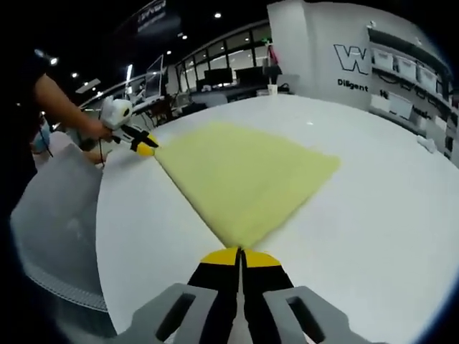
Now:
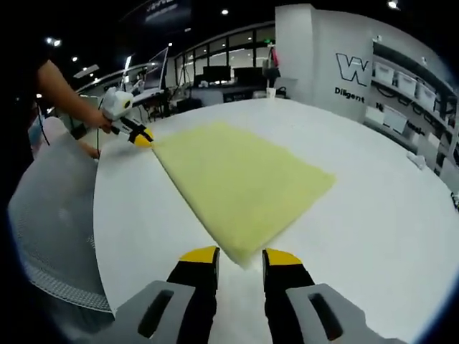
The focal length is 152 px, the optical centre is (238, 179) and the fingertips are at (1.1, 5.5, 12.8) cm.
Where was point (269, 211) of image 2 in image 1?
[271, 200]
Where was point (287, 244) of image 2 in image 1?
[291, 235]
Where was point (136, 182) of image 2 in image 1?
[138, 187]
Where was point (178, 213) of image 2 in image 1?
[179, 214]
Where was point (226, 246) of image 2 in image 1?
[227, 240]
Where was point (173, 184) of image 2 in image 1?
[175, 186]
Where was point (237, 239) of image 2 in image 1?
[238, 232]
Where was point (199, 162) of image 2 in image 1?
[198, 161]
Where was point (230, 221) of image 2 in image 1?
[231, 215]
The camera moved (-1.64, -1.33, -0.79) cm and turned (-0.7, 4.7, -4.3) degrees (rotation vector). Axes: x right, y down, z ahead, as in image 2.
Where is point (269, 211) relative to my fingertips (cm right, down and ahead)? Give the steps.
Match in image 1: (271, 200)
Lens distortion: small
Without the rotation = (271, 200) rotated by (0.7, -4.7, 4.3) degrees = (257, 200)
Parallax in x = 257 - 269 = -12 px
Pixels from centre = 257 - 238 = 19 px
Depth = (focal length · move right - pixels from centre · move ahead) / parallax = (152 · (-1.64) - 19 · (-0.79)) / (-12) = (-249.28 - (-15.01)) / (-12) = -234.27 / (-12) = 19.5 cm
Right of the camera ≈ 4.1 cm
Down from the camera ≈ 4.2 cm
From the fingertips = (right, down, depth) - fingertips = (4.1, 4.2, 19.5) - (1.1, 5.5, 12.8) = (3.0, -1.3, 6.7) cm
Between the fingers? no
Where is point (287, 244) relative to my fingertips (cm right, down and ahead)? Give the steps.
Match in image 1: (291, 235)
Lens distortion: small
Without the rotation = (291, 235) rotated by (0.7, -4.7, 4.3) degrees = (273, 235)
Parallax in x = 273 - 287 = -14 px
Pixels from centre = 273 - 238 = 35 px
Depth = (focal length · move right - pixels from centre · move ahead) / parallax = (152 · (-1.64) - 35 · (-0.79)) / (-14) = (-249.28 - (-27.65)) / (-14) = -221.63 / (-14) = 15.8 cm
Right of the camera ≈ 5.7 cm
Down from the camera ≈ 7.6 cm
From the fingertips = (right, down, depth) - fingertips = (5.7, 7.6, 15.8) - (1.1, 5.5, 12.8) = (4.6, 2.1, 3.0) cm
Between the fingers? no
